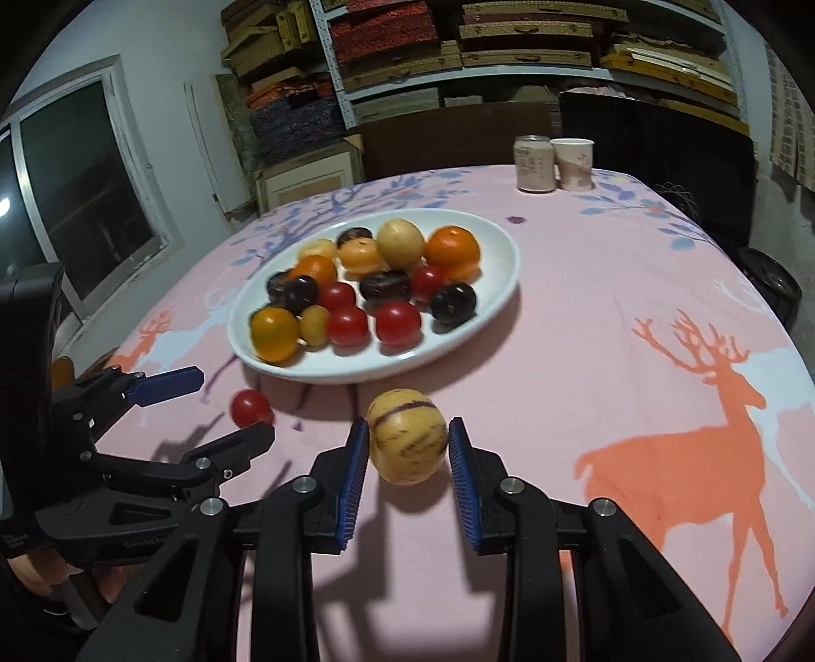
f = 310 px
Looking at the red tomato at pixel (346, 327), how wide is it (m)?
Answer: Probably around 0.028 meters.
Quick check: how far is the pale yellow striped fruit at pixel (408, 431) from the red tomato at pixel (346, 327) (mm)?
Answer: About 112 millimeters apart.
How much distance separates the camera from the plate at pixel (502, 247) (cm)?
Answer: The plate at pixel (502, 247) sits about 24.8 centimeters away.
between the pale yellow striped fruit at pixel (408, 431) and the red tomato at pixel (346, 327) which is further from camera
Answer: The red tomato, by depth.
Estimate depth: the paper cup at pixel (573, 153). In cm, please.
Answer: I'd estimate 35.7 centimeters.
